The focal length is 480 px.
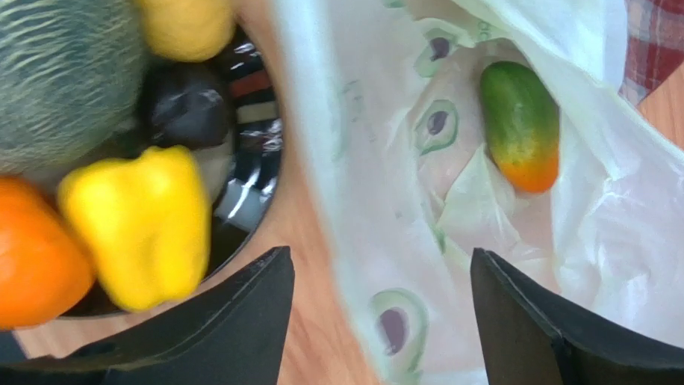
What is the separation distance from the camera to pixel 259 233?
0.36 meters

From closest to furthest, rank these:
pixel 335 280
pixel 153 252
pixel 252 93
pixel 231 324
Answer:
pixel 231 324 → pixel 153 252 → pixel 252 93 → pixel 335 280

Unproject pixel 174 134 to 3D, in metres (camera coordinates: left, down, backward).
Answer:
(0.094, -0.033, -0.282)

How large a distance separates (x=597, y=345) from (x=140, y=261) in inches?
9.59

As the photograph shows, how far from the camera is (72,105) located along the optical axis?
0.22 m

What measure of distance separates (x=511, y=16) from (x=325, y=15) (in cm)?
14.3

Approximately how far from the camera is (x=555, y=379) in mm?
71

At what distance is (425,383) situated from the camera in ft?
1.39

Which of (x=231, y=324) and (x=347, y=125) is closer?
(x=231, y=324)

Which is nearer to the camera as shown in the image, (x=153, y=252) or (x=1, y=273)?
(x=1, y=273)

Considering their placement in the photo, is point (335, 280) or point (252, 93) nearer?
point (252, 93)

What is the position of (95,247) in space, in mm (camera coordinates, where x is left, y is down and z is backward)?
(123, 28, -254)

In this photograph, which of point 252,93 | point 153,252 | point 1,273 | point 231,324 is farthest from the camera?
point 252,93

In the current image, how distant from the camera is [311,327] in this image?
388 millimetres

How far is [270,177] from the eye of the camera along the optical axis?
33.7 cm

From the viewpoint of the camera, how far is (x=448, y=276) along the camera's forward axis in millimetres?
429

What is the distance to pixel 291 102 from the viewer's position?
360 mm

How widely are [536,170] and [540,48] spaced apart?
142mm

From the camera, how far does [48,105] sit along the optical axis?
209 mm

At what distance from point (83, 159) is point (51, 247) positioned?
0.05 meters

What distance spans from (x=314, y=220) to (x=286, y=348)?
0.340 feet

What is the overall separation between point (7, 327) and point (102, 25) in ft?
0.48

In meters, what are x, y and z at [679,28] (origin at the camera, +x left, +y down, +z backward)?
(-0.339, -0.166, -0.455)
